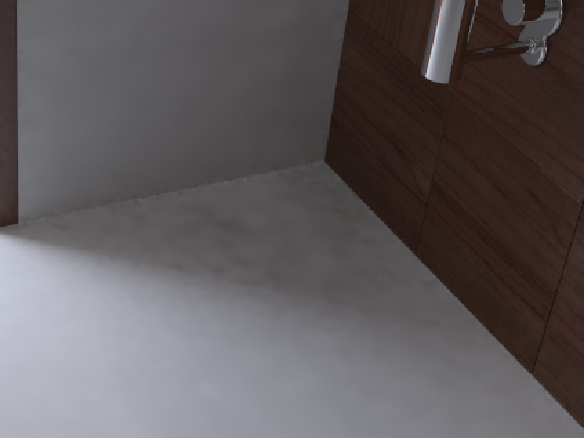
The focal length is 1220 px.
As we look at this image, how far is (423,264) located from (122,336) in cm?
55

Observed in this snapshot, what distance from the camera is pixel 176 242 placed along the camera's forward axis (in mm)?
2072

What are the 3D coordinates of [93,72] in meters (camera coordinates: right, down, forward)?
(-0.32, -0.24, 1.97)

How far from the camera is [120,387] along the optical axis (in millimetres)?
1770

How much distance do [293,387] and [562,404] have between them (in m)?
0.40

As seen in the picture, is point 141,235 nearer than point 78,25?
No

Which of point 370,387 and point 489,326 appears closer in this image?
point 370,387

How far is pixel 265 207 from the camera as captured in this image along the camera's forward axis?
2188 millimetres

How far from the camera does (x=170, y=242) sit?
2071 millimetres

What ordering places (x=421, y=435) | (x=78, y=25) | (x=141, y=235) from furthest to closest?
(x=141, y=235), (x=78, y=25), (x=421, y=435)

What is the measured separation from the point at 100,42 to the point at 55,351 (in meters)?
0.50

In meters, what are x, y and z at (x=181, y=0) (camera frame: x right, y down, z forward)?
(-0.18, -0.35, 1.97)

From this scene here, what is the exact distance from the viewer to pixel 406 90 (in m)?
2.05

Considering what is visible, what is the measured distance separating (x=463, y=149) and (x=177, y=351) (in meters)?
0.54

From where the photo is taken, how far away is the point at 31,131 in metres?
1.97

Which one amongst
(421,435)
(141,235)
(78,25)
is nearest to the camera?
(421,435)

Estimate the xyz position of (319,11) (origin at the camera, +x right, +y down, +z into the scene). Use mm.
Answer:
(47, -360, 2129)

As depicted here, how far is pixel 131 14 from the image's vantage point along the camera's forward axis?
1.94 meters

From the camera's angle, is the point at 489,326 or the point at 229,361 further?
the point at 489,326

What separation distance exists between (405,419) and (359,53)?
26.8 inches

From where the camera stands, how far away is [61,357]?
181 cm

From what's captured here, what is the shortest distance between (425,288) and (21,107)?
73cm

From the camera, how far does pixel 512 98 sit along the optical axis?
1.81m
